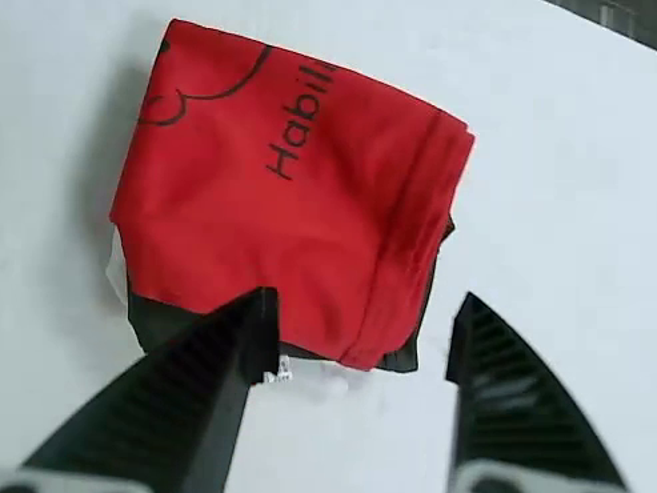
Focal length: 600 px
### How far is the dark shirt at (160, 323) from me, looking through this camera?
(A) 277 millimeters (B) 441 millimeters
A

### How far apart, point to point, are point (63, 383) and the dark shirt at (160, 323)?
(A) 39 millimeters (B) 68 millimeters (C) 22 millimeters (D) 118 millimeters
B

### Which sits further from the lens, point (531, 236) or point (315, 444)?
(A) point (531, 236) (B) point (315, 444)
A

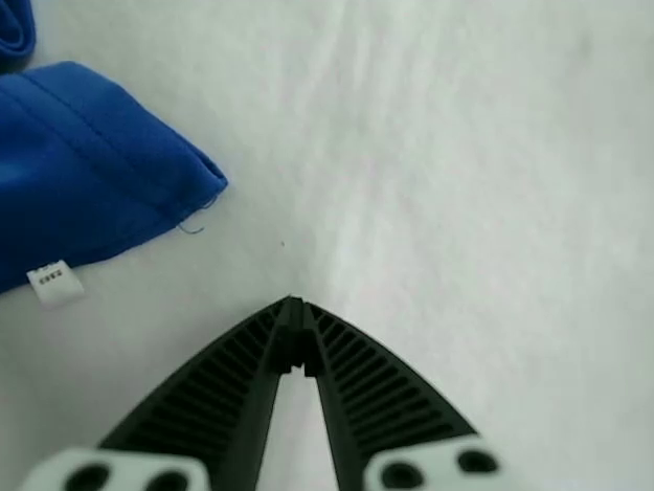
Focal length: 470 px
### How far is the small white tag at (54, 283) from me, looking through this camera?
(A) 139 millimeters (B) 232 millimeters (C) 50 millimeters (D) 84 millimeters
A

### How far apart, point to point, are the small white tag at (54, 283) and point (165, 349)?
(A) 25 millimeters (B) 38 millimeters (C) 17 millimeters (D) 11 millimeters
B

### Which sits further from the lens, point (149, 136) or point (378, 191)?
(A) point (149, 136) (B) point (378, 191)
B

